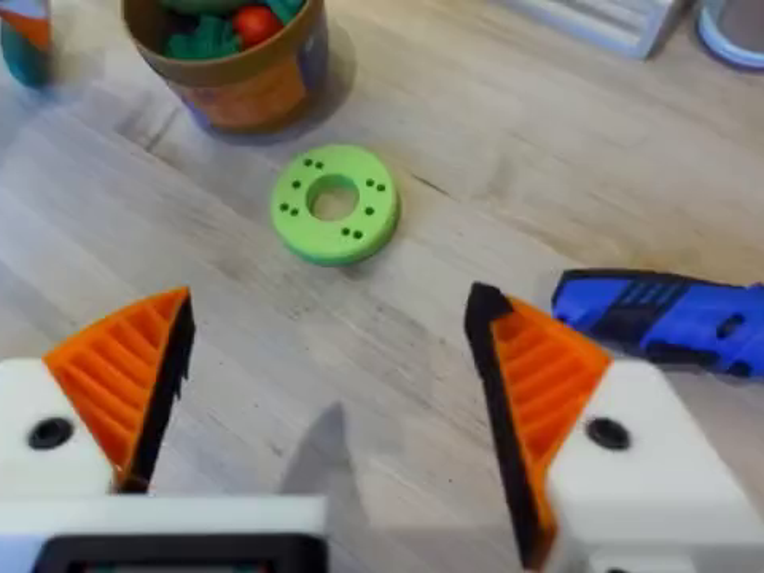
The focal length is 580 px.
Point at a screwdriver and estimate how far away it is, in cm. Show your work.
Pixel: (691, 325)
Endpoints: (681, 365), (694, 279)
Span in the image = √((694 − 681)² + (365 − 279)²) = 87 px
Real span ≈ 4.9 cm
Distance from the camera = focal length × real span ÷ span in the image = 580 × 4.9 ÷ 87 = 32.7 cm
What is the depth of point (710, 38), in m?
0.404
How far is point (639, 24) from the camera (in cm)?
40.9
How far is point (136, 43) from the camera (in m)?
0.380
